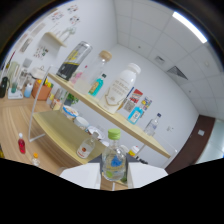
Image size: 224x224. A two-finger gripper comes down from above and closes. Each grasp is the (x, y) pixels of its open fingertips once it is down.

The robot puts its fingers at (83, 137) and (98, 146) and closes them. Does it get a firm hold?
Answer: Yes

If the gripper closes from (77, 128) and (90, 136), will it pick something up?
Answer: No

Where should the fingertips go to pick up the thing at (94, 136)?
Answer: [[85, 137], [96, 145]]

